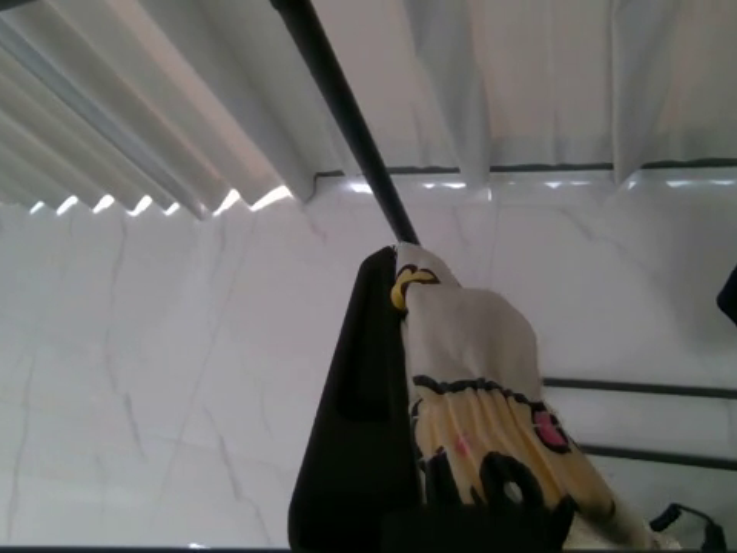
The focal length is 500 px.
the spot at pixel 525,117 camera depth (centimeters): 131.8
depth reading for the spot at pixel 679,43 (centimeters): 105.6
the spot at pixel 624,472 depth (from camera) (centimeters): 106.3
the spot at pixel 573,349 depth (from camera) (centimeters): 120.7
the spot at pixel 733,487 distance to camera (centimeters): 99.8
estimated depth of the spot at pixel 728,100 (centimeters): 114.6
estimated depth of the spot at pixel 685,39 (centimeters): 104.3
the spot at pixel 624,472 / the spot at pixel 573,349 distance (centimeters): 28.6
